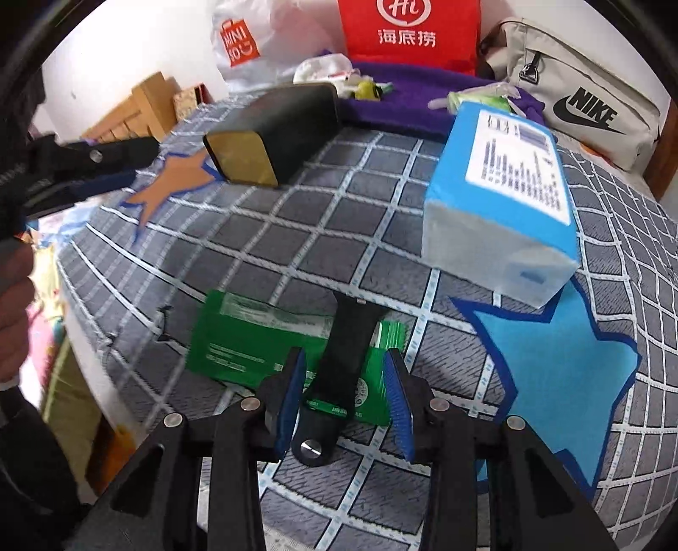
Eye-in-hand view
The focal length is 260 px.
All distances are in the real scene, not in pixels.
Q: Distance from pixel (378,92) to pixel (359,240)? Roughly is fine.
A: about 0.23 m
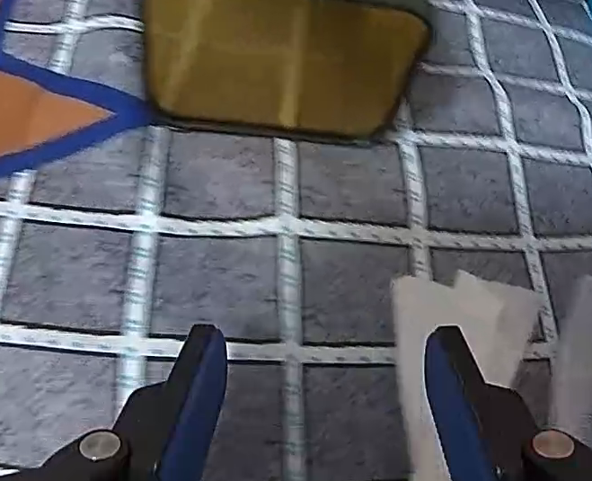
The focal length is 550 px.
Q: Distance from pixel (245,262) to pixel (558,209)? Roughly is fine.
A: about 0.12 m
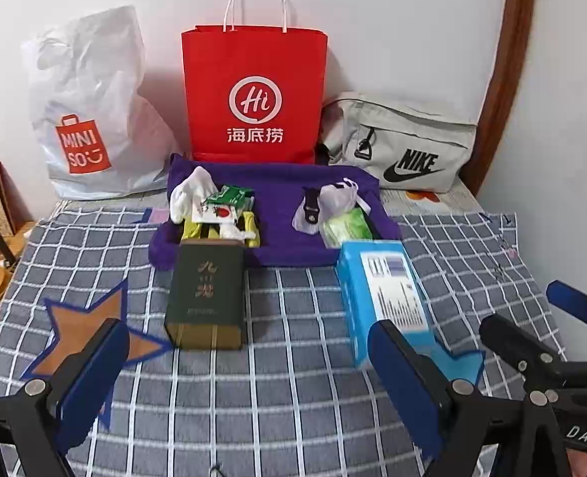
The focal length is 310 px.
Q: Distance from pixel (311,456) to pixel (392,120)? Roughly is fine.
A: about 0.54 m
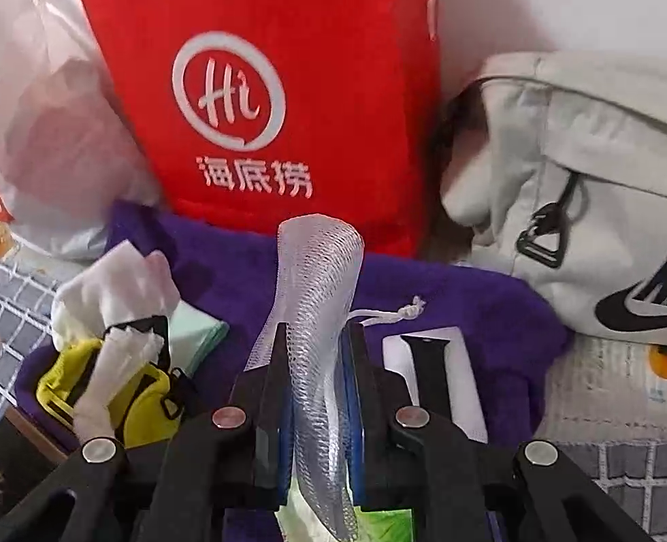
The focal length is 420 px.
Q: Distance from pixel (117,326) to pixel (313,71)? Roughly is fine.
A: about 0.21 m
